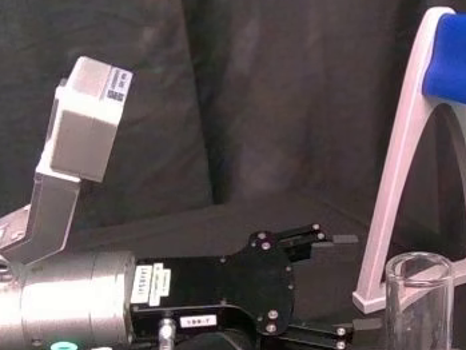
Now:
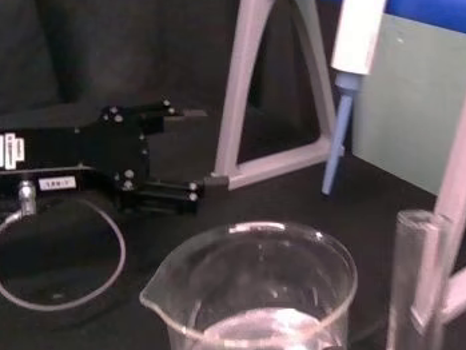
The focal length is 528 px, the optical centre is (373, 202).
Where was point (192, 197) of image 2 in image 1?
[340, 345]
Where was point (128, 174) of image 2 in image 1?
[272, 315]
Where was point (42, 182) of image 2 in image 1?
[183, 320]
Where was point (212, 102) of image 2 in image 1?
[355, 206]
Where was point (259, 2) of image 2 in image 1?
[416, 114]
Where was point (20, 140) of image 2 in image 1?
[167, 272]
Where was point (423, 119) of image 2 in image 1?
out of view
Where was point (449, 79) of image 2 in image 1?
out of view
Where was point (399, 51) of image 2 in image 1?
out of view
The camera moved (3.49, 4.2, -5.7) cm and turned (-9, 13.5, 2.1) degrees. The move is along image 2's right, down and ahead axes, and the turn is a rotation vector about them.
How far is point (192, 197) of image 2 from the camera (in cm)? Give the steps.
Match in image 1: (340, 345)
Lens distortion: small
With the camera's turn undone = (340, 345) rotated by (9, -13.5, -2.1) degrees = (218, 266)
Parallax in y = 266 - 197 = 69 px
Pixels from centre = 266 - 202 = 64 px
Depth = (focal length * move down - pixels from centre * move ahead) / parallax = (528 * 4.2 - 64 * (-5.7)) / 69 = (2217.6 - (-364.8)) / 69 = 2582.4 / 69 = 37.4 cm
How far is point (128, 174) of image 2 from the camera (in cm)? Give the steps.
Match in image 1: (272, 315)
Lens distortion: small
With the camera's turn undone = (272, 315) rotated by (9, -13.5, -2.1) degrees = (141, 241)
Parallax in y = 241 - 174 = 67 px
Pixels from centre = 241 - 202 = 39 px
Depth = (focal length * move down - pixels from centre * move ahead) / parallax = (528 * 4.2 - 39 * (-5.7)) / 67 = (2217.6 - (-222.3)) / 67 = 2439.9 / 67 = 36.4 cm
